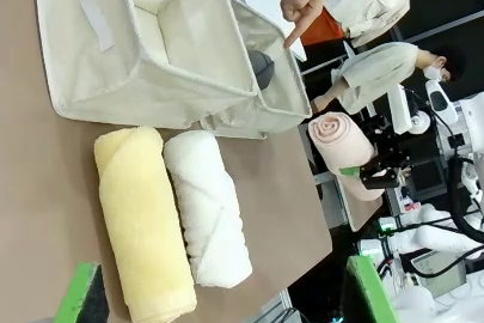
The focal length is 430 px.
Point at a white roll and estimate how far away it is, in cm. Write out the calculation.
Position in the image: (204, 190)
Edge pixels: (189, 131), (227, 287)
Apparent size = √((227 - 189)² + (287 - 131)²) = 161 px
Real size ≈ 21.0 cm
Distance = focal length × real size / apparent size = 430 × 21.0 / 161 = 56.1 cm
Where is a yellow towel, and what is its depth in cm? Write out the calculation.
Position in the image: (136, 190)
Edge pixels: (109, 234), (178, 219)
Apparent size = √((178 - 109)² + (234 - 219)²) = 71 px
Real size ≈ 7.6 cm
Distance = focal length × real size / apparent size = 430 × 7.6 / 71 = 46.0 cm
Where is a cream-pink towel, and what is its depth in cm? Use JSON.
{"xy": [343, 146], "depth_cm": 65.3}
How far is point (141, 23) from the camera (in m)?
0.66
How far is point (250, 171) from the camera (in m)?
0.84
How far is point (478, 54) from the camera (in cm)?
368.0
